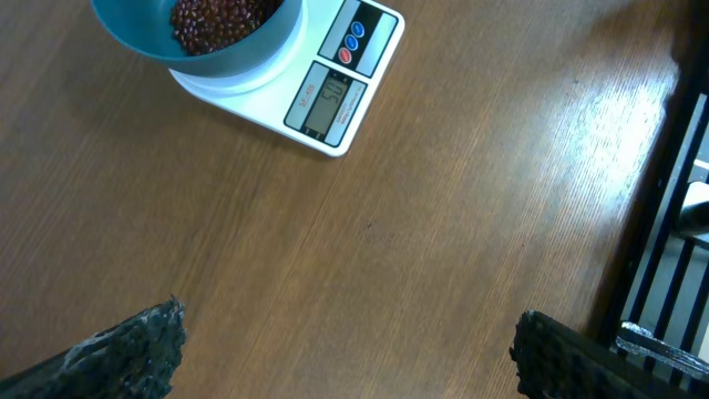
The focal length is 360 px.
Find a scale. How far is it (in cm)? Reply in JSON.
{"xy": [304, 94], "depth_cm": 33.0}
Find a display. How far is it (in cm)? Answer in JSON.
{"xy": [326, 106], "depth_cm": 33.0}
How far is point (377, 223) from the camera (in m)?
0.328
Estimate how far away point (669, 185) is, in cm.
29.4
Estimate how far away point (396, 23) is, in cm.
34.1
